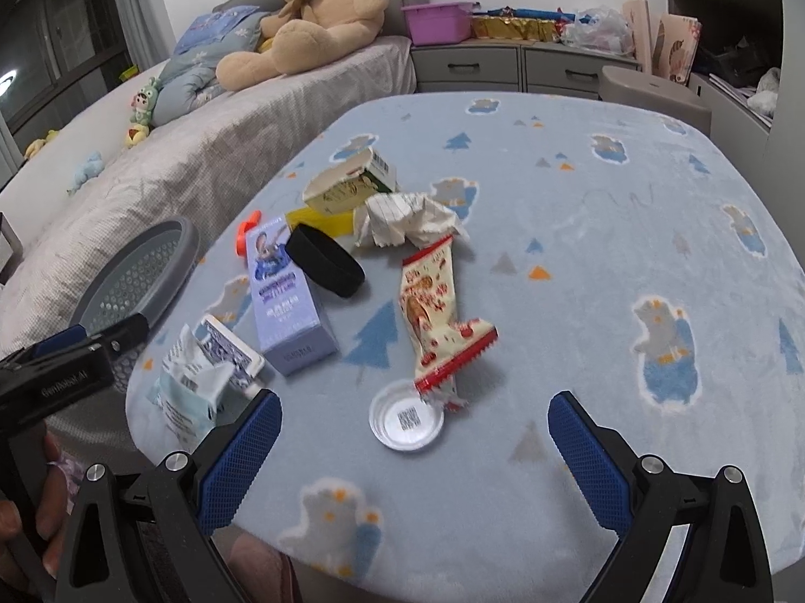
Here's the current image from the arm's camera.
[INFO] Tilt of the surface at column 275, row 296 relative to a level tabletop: 2 deg
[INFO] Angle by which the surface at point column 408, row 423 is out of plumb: 87 deg
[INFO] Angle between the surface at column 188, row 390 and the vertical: 73 deg
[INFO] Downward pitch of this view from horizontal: 49 deg
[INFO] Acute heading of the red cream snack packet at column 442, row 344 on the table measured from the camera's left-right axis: 81 deg
